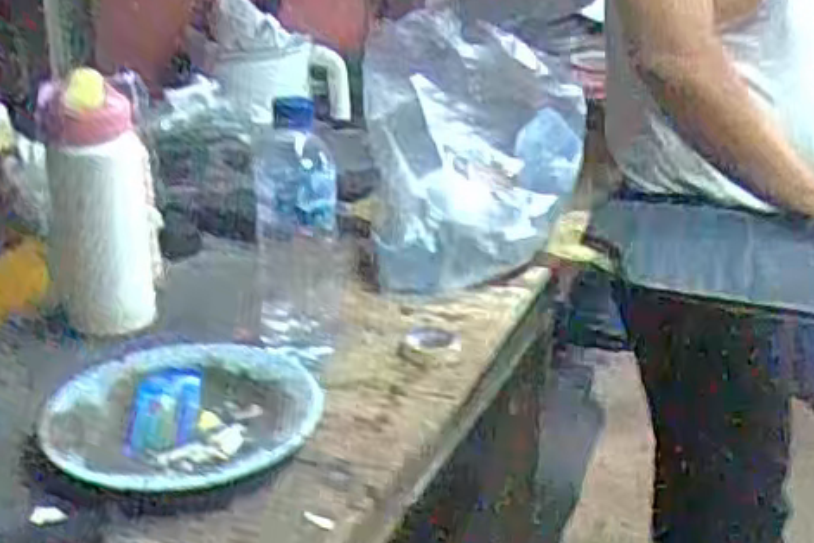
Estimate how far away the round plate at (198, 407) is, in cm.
79.8
